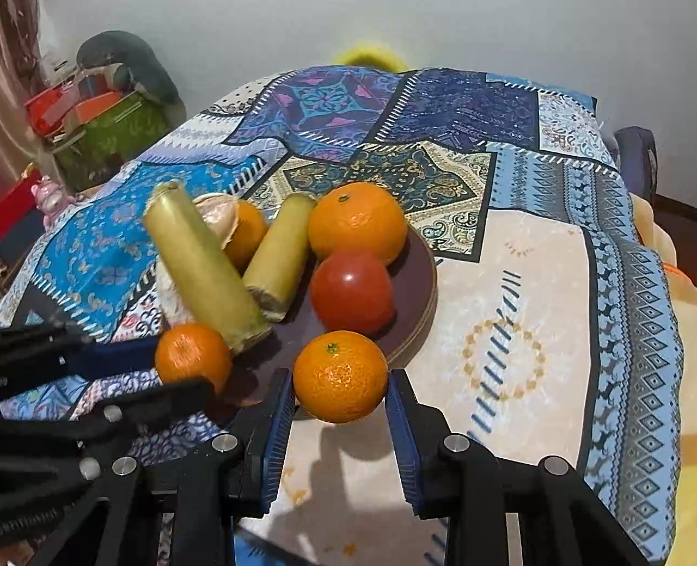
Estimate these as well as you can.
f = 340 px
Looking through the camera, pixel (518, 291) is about 21.0 centimeters away.
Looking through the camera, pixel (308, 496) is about 14.6 centimeters away.
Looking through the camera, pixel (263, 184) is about 35.4 centimeters away.
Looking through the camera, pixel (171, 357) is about 13.3 centimeters away.
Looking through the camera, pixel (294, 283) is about 21.7 centimeters away.
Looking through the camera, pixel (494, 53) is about 91.9 centimeters away.
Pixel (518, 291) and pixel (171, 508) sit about 22.5 centimeters from each other.
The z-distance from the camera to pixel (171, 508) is 5.8 centimeters.
